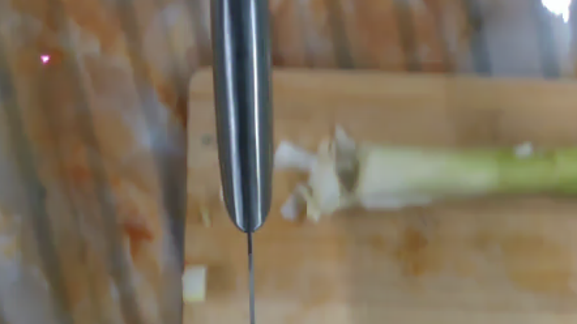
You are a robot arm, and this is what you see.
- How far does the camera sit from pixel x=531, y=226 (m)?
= 0.350
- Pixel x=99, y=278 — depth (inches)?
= 13.9
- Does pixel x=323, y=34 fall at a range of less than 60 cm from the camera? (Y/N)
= Y
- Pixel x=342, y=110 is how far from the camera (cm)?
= 34.6
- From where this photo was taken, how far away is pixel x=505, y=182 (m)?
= 0.351
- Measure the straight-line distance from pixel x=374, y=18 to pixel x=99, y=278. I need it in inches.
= 9.0
